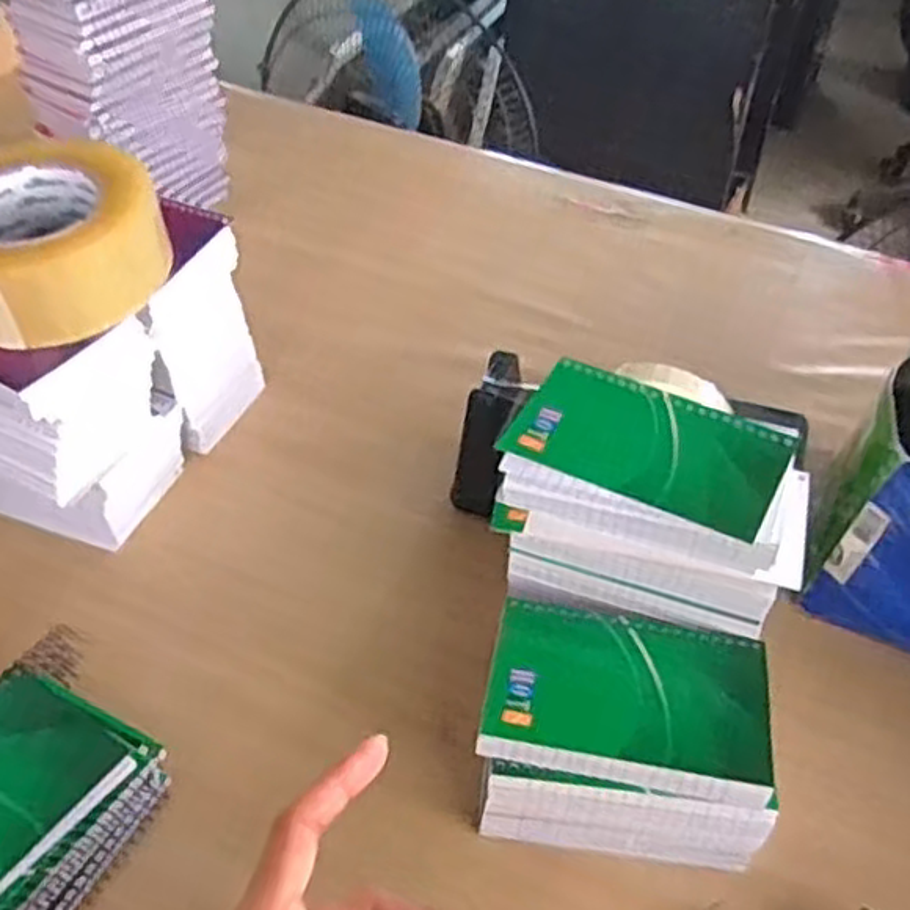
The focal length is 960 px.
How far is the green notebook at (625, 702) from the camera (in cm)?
44.8
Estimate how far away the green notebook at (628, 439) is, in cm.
46.8
